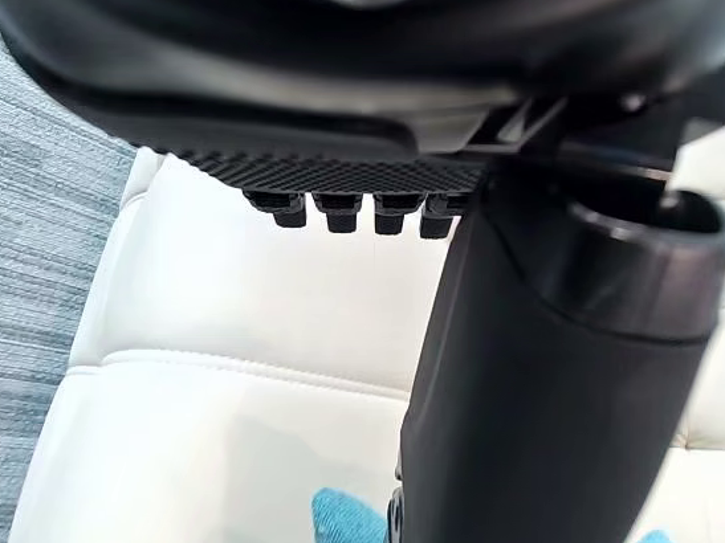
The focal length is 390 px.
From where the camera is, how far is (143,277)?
12.00 inches

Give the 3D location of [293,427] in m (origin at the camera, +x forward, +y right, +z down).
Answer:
(0.279, -0.049, 0.111)

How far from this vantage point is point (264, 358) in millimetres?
283

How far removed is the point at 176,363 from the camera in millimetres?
270

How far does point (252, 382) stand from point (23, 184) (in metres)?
0.501

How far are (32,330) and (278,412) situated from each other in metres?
0.435

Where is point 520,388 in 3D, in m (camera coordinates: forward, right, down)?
(0.048, 0.020, 0.015)

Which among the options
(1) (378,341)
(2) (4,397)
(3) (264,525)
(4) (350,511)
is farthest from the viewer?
(2) (4,397)

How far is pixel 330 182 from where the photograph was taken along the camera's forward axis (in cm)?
7.5

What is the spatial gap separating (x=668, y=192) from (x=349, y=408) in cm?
28.7

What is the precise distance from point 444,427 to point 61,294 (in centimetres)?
63.8

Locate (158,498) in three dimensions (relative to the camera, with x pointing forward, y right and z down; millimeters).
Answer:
(238, -122, 136)

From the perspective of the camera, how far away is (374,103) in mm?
50

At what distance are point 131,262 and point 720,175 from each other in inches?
32.31

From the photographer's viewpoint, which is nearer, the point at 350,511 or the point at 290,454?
the point at 350,511

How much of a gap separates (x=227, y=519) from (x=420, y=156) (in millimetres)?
267

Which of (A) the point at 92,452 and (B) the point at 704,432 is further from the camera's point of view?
(B) the point at 704,432

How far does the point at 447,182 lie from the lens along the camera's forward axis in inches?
2.63

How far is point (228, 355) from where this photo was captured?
0.276 m

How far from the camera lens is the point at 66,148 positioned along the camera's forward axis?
58.8 cm

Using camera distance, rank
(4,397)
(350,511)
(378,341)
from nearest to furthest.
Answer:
(350,511) → (378,341) → (4,397)

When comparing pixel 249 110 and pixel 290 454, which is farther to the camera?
pixel 290 454

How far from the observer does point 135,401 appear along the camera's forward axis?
0.261 meters
